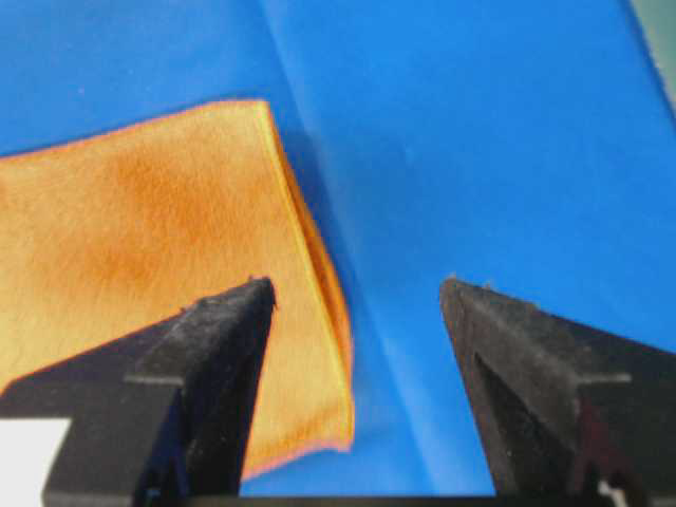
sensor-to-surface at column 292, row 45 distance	31 centimetres
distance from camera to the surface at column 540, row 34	33 centimetres
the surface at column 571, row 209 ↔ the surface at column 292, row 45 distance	15 centimetres
